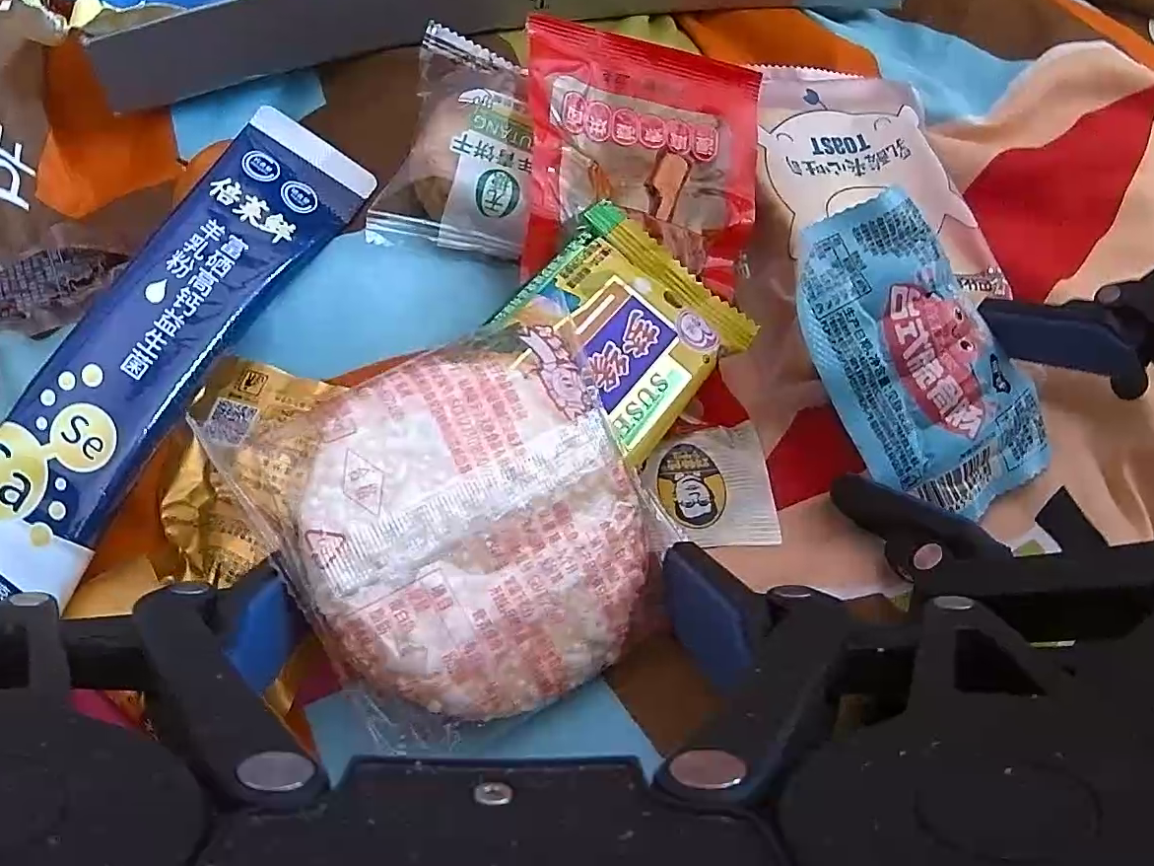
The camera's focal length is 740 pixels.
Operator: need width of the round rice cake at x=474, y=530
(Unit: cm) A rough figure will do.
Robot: 7 centimeters
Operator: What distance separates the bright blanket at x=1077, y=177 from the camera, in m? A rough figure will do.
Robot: 0.21 meters
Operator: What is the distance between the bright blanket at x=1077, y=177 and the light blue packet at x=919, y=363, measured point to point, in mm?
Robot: 139 millimeters
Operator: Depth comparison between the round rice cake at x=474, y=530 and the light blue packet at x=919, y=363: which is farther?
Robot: the light blue packet
